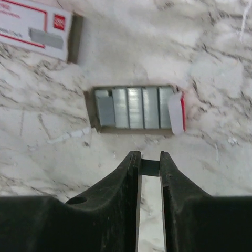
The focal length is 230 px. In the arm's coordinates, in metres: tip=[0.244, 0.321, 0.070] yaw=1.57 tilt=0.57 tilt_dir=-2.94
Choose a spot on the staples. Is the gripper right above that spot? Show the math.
Staples: pixel (135, 108)
Where the gripper would land: (161, 130)
Offset right in the image ≈ -0.021 m
Offset up in the image ≈ 0.019 m
Image right, in the arm's axes = (cos(yaw), sin(yaw)) = (cos(1.57), sin(1.57)) = (0.001, 1.000)
Image up, in the arm's axes = (-sin(yaw), cos(yaw)) = (-1.000, 0.001)
Move = offset right × image right + offset up × image up = -0.021 × (0.001, 1.000) + 0.019 × (-1.000, 0.001) = (-0.019, -0.021) m
New position = tip + move = (0.244, 0.321) + (-0.019, -0.021) = (0.225, 0.300) m
Length of the move = √((-0.019)² + (-0.021)²) = 0.028 m
Lined up (within 0.02 m)? 0.028 ≥ 0.02, so no
